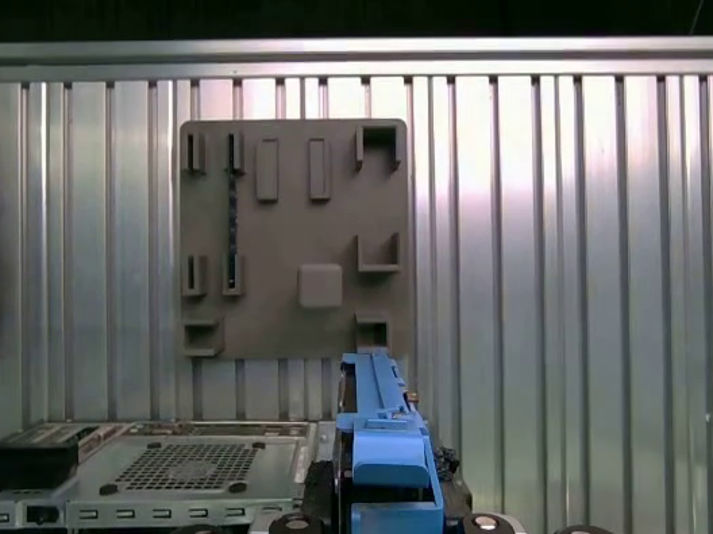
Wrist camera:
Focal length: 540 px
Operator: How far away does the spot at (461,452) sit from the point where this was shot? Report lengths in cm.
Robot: 49.3cm
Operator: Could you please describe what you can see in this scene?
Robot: A grey-brown board with raised slots and brackets stands upright against a ribbed, silvery metal wall. At the lower left is a metal chassis with a perforated panel on top, next to a dark object. A blue and black gripper reaches in from the bottom of the view.
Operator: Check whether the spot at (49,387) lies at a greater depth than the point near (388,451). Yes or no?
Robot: yes
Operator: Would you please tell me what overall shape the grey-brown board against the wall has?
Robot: Roughly square with rounded corners
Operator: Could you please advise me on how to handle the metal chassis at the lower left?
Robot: Please hold it by its solid outer edges and avoid pressing on the perforated panel.
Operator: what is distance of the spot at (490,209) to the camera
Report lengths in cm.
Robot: 49.6cm
